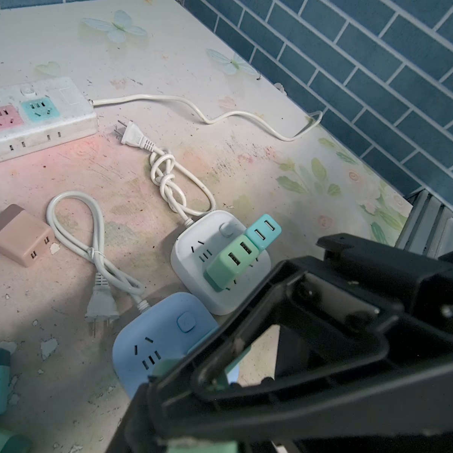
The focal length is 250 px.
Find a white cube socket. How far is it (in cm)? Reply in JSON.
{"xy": [198, 250], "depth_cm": 27.6}
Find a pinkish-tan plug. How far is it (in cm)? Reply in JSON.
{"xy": [17, 235], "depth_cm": 23.7}
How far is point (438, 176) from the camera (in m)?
0.51
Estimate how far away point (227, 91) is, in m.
0.48
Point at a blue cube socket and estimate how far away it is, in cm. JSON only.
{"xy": [149, 347], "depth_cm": 22.0}
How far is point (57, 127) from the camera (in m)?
0.30
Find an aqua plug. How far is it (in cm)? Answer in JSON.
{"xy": [262, 231], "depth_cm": 25.4}
